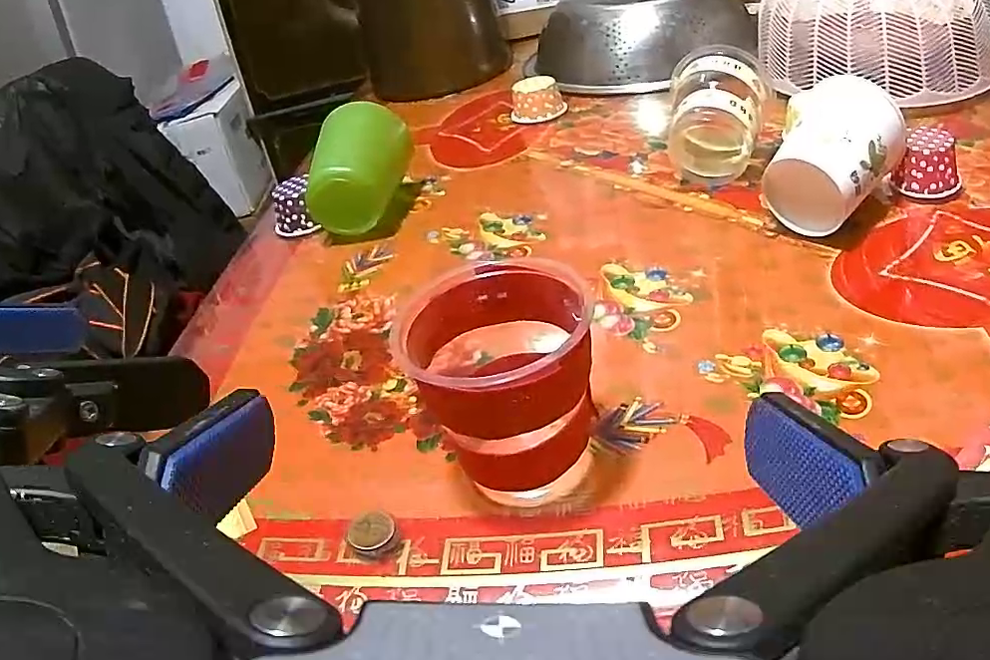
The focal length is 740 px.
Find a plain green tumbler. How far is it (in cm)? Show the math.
Pixel: (362, 152)
Edges: (335, 235), (378, 105)
Apparent span = √((378 − 335)² + (235 − 105)²) = 137 px
True span ≈ 9.9 cm
Distance from the camera = focal length × true span ÷ apparent span = 740 × 9.9 ÷ 137 = 53.5 cm
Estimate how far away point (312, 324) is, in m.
0.431
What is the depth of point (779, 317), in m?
0.349
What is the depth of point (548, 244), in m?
0.457
